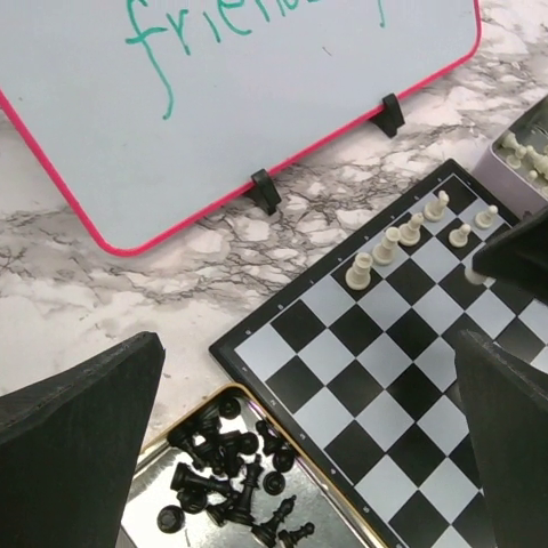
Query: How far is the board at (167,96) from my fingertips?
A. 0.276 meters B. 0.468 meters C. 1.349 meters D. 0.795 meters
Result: A
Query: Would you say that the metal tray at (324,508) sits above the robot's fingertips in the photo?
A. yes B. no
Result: B
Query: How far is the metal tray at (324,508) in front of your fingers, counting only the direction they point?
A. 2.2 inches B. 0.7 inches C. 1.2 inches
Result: B
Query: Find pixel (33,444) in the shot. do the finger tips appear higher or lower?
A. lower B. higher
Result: B
